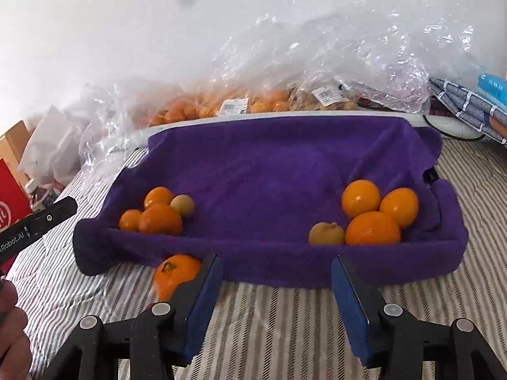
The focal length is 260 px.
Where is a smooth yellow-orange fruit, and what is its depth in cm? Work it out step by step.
Position in the image: (360, 196)
Opposite edges: (341, 203), (379, 191)
Size in pixels = √((379 − 341)² + (203 − 191)²) = 40 px
True size ≈ 3.3 cm
Distance = focal length × true size / size in pixels = 260 × 3.3 / 40 = 21.4 cm
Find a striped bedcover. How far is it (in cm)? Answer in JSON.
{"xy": [275, 377], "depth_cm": 13.1}
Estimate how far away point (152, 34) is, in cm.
40.7
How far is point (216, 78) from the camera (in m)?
0.435
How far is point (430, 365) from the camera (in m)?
0.115
